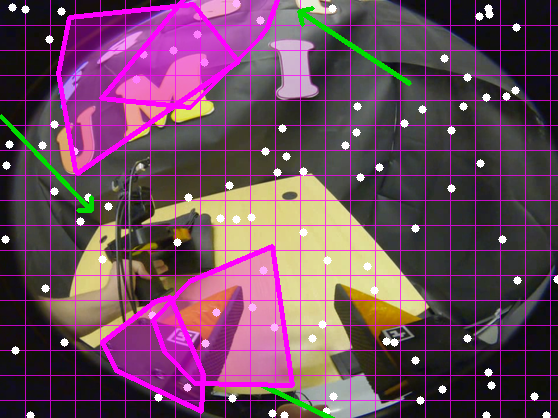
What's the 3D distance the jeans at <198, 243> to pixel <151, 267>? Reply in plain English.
Measured point to point, the jeans at <198, 243> and pixel <151, 267> are 0.216 metres apart.
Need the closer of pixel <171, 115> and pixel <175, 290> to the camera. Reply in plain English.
Between pixel <175, 290> and pixel <171, 115>, the nearer to the camera turns out to be pixel <175, 290>.
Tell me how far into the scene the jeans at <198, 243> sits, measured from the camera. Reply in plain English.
The jeans at <198, 243> sits 0.436 metres from the camera.
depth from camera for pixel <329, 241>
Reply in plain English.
Pixel <329, 241> lies at roughly 0.395 metres from the camera.
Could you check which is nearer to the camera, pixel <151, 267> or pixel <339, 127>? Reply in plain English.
Comparing pixel <151, 267> and pixel <339, 127>, the smaller distance from the camera belongs to pixel <151, 267>.
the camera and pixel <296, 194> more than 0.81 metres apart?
nope
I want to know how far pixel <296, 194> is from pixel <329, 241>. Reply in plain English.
distance from pixel <296, 194> to pixel <329, 241> is roughly 0.245 metres
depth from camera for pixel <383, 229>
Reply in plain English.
Pixel <383, 229> sits 0.861 metres from the camera.
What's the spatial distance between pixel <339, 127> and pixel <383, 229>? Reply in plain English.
As the crow flies, pixel <339, 127> to pixel <383, 229> is 0.616 metres.
